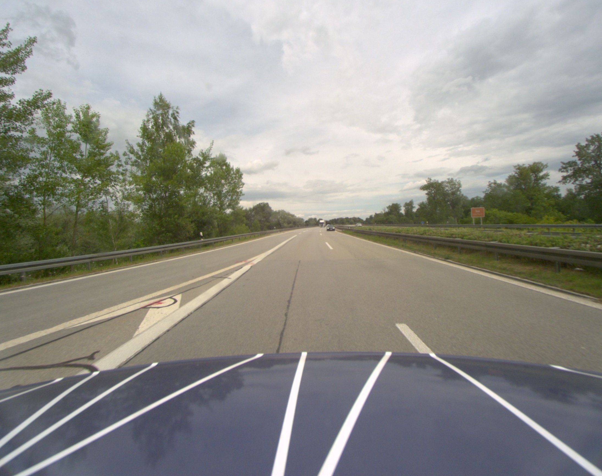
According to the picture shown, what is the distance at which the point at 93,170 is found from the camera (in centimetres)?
1360

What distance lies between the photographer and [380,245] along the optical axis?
55.6ft

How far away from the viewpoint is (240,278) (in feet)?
27.2

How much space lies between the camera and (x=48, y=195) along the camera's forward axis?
12.1m

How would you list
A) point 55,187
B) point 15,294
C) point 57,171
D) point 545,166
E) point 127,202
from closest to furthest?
point 15,294 → point 55,187 → point 57,171 → point 127,202 → point 545,166

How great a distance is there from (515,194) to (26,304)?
316 ft

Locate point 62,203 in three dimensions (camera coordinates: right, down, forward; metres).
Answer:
(-11.36, -1.67, 11.99)

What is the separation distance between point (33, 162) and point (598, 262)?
761 inches

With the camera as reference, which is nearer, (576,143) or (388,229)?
(388,229)

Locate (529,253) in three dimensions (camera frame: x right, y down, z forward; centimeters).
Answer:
(585, 39, 629)

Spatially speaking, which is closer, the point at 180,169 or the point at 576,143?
the point at 180,169

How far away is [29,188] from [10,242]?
2887 mm

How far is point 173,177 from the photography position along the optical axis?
1719cm

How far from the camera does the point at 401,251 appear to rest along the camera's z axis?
1351 cm

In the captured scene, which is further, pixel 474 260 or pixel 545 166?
pixel 545 166

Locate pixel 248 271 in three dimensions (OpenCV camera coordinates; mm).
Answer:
(-1958, 1243, 9414)

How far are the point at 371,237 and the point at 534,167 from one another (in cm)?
8476

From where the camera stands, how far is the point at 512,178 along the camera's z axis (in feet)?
250

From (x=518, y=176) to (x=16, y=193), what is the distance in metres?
103

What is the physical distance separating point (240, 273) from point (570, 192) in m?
63.2

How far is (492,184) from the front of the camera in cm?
7126

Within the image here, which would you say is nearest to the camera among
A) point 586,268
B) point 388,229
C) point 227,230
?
point 586,268

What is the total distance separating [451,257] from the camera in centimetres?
981
